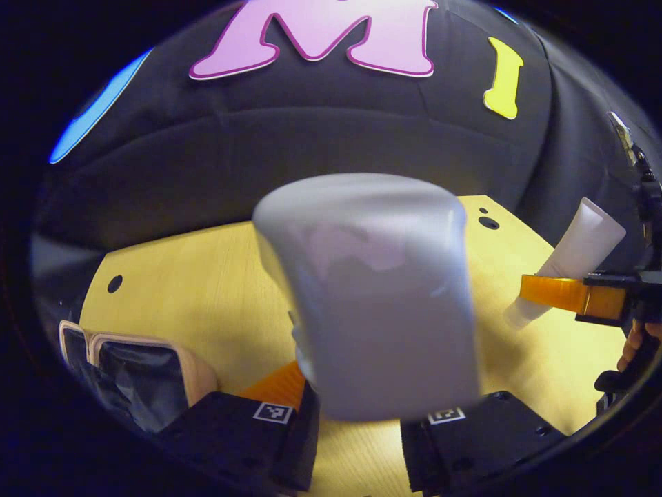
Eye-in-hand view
Would you say the surface at [232, 226] lies more than 100 centimetres from where the camera is?
A) Yes
B) No

B)

please estimate depth for the surface at [494, 121]
A) 30.8 centimetres
B) 52.3 centimetres

A)

Can you tell me whether the surface at [261, 367] or the surface at [179, 281] is closer to the camera?
A) the surface at [179, 281]
B) the surface at [261, 367]

B)

How far away from the viewer does the surface at [298, 92] sit?
A) 39.3 centimetres
B) 23.2 centimetres

B)

What depth would a depth sensor at the camera report for the surface at [187, 171]?
A) 28.7 centimetres
B) 62.4 centimetres

A)

